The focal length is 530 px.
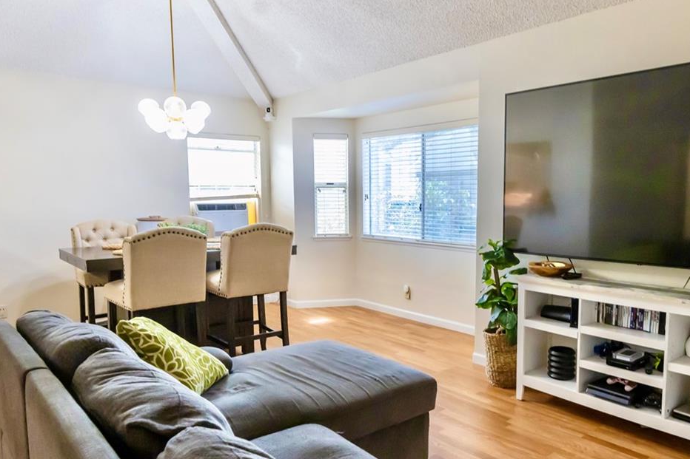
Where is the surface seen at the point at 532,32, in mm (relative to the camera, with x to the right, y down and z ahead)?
(1214, -1260, 3359)

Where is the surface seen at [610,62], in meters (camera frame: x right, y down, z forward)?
(1.54, -0.96, 2.97)

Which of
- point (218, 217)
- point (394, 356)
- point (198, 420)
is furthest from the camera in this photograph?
point (218, 217)

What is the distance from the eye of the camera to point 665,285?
276 cm

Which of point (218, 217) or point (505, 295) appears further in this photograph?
point (218, 217)

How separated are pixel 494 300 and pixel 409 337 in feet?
4.51

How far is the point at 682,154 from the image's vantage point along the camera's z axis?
2553 mm

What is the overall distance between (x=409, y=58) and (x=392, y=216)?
182 centimetres

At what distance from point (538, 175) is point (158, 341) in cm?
239

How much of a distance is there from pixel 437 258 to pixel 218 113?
2.89 metres

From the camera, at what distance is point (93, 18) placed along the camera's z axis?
471 cm

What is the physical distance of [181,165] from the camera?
5.72m

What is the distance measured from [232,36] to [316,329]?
2864mm

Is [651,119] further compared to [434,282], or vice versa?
[434,282]

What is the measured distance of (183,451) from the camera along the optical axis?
0.98 meters

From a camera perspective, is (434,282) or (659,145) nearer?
(659,145)

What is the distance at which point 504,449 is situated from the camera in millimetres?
2549

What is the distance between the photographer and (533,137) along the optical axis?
3273mm

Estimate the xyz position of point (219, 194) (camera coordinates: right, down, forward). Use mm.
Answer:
(-1361, -377, 6126)

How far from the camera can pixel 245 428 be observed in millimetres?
1874

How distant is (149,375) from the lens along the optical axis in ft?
4.68

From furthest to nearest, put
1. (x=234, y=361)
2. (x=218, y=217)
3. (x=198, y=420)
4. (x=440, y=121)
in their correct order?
(x=218, y=217) → (x=440, y=121) → (x=234, y=361) → (x=198, y=420)

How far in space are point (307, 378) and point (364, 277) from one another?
148 inches
